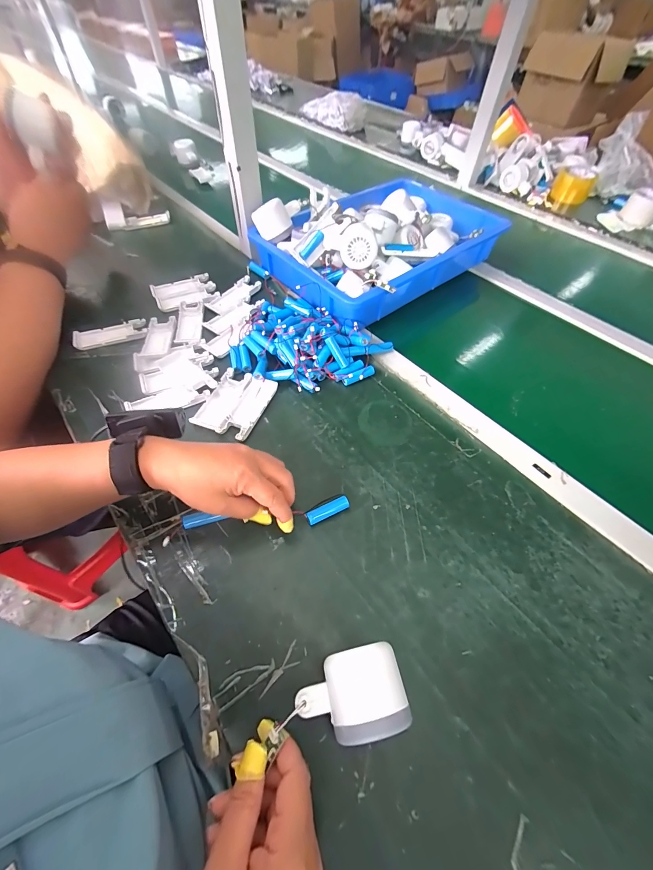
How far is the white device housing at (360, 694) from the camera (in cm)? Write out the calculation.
Edge pixels: (298, 714), (403, 684)
Real size ≈ 8.7 cm
Apparent size = √((403 - 298)² + (714 - 684)²) = 109 px
Focal length ≈ 330 px
Depth = focal length · real size / apparent size = 330 · 8.7 / 109 = 26.3 cm
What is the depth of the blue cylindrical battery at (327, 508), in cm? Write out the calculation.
Edge pixels: (306, 520), (348, 499)
Real size ≈ 5.2 cm
Apparent size = √((348 - 306)² + (520 - 499)²) = 47 px
Depth = focal length · real size / apparent size = 330 · 5.2 / 47 = 36.5 cm
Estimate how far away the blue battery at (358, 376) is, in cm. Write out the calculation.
Edge pixels: (342, 383), (374, 368)
Real size ≈ 5.3 cm
Apparent size = √((374 - 342)² + (383 - 368)²) = 35 px
Depth = focal length · real size / apparent size = 330 · 5.3 / 35 = 50.0 cm
